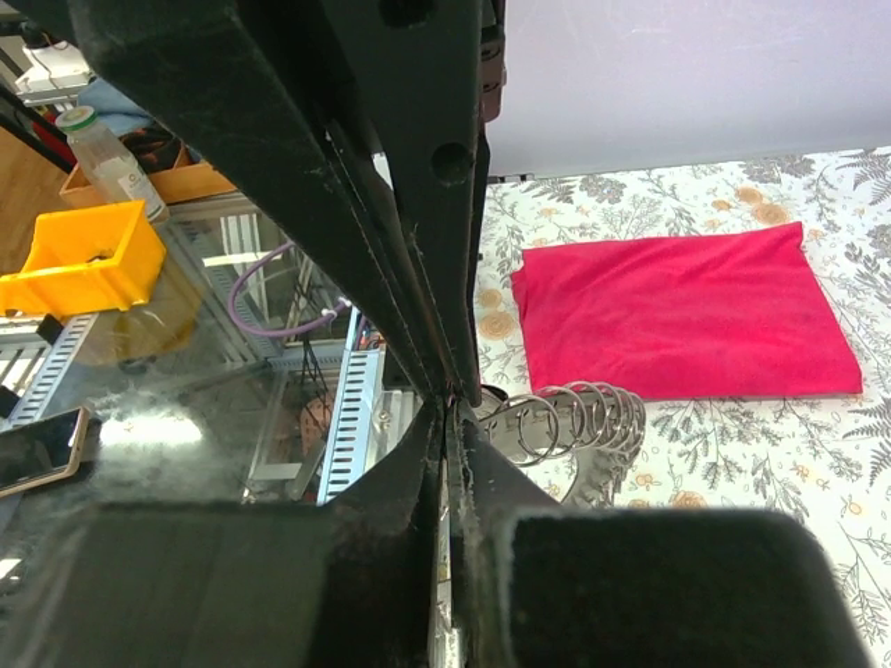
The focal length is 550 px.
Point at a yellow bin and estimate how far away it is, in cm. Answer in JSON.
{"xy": [88, 279], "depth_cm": 62.7}
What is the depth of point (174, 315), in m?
0.663
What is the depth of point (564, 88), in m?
0.708
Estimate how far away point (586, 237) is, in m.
0.651
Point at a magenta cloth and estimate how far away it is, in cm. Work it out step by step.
Location: (726, 313)
Edge pixels: (524, 336), (829, 307)
Span in pixels = √((829 − 524)² + (336 − 307)²) = 306 px
True span ≈ 29.3 cm
Depth = focal length × true span ÷ span in pixels = 550 × 29.3 ÷ 306 = 52.7 cm
